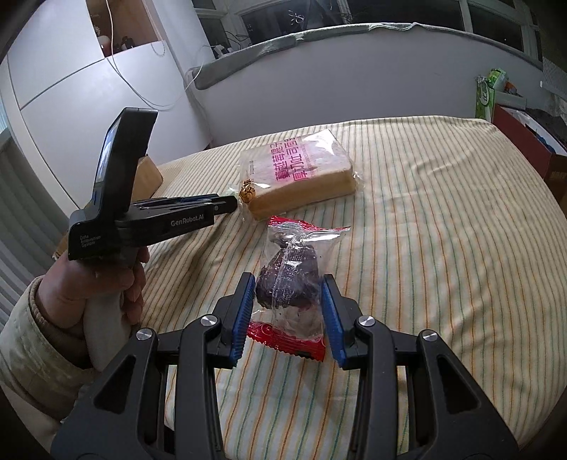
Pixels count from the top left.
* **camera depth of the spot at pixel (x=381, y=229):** 16.1 cm
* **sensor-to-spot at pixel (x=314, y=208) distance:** 19.8 cm
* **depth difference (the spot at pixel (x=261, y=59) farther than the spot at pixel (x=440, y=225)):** 42.6 cm
